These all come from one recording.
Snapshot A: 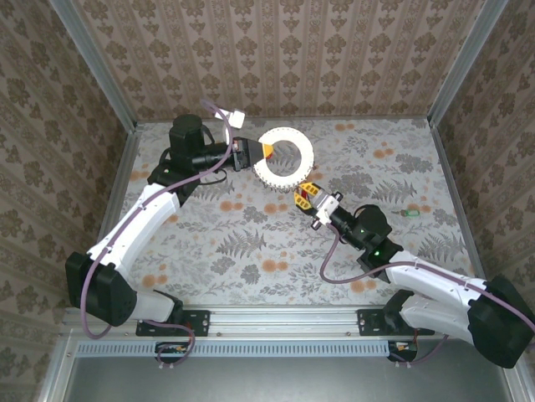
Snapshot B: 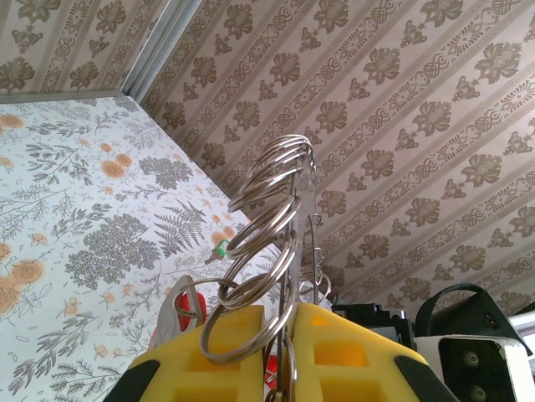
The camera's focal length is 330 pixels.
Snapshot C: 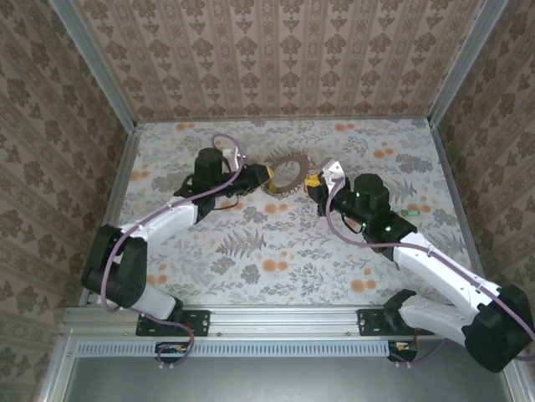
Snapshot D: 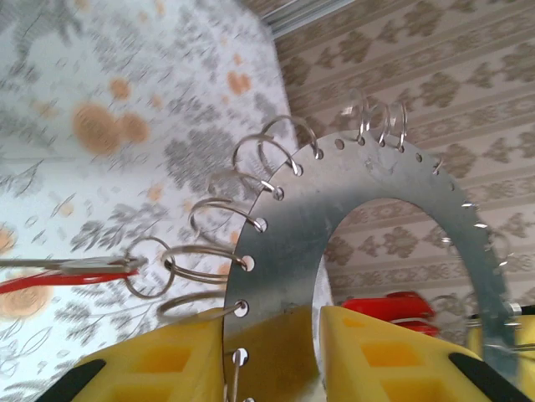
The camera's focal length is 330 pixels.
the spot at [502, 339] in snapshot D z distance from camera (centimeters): 14.5
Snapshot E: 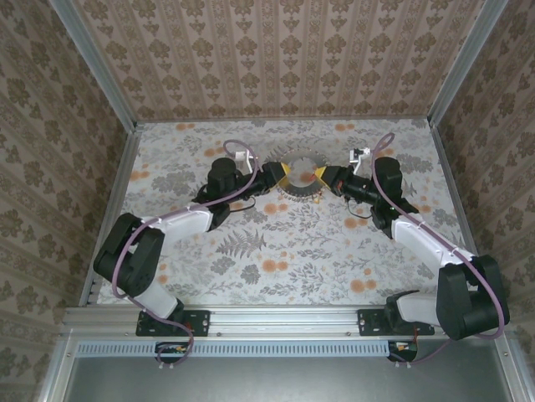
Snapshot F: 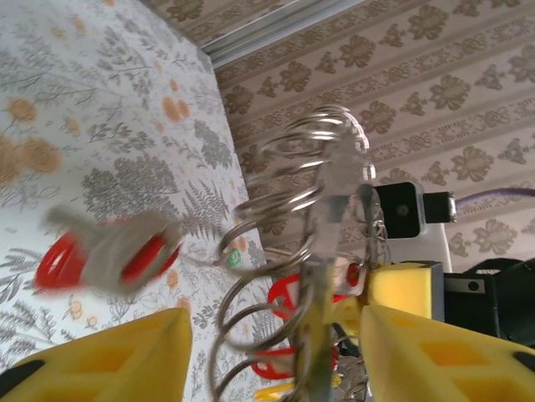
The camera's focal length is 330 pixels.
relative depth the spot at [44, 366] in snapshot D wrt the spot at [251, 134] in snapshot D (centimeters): -32.1
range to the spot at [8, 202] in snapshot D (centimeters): 21.3
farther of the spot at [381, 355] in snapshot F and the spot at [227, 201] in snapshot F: spot at [227, 201] in snapshot F
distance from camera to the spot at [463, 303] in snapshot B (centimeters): 27.5
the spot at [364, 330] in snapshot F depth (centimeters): 8.7
